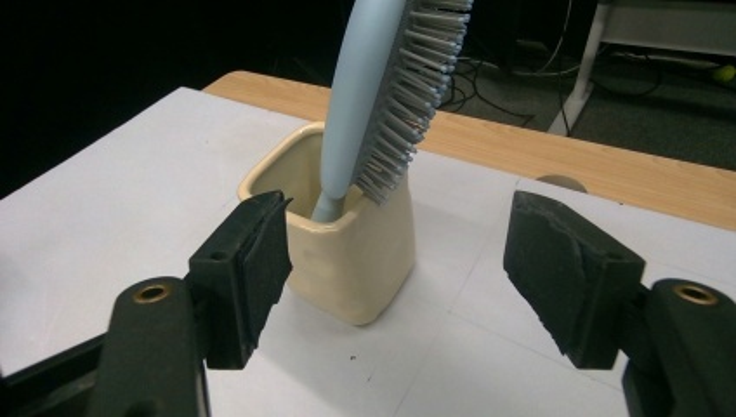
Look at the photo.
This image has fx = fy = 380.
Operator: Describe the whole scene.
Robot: A light blue hairbrush stands in a cream, square-sided cup on a white surface with a wooden edge behind it. Two dark gripper fingers reach in from the left and right. The background is dark, with some cables and a pale table leg on the floor.
Operator: checking depth order, the spot at pixel (x=585, y=136) or the spot at pixel (x=342, y=233) nearer the camera?
Robot: The spot at pixel (x=342, y=233).
Operator: Looking at this photo, what's the depth of the spot at pixel (x=679, y=141)?
Robot: 1277 mm.
Operator: Order the spot at pixel (x=230, y=381) and the spot at pixel (x=394, y=30) by distance to the camera: which is closest?
Robot: The spot at pixel (x=394, y=30).
Operator: So how far away from us is the cup @ (x=348, y=249) in this picture?
Robot: 196 mm.
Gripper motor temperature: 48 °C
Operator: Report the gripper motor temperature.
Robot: 48 °C
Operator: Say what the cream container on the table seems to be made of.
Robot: It seems to be made of glazed ceramic.
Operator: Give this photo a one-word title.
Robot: Hairbrush
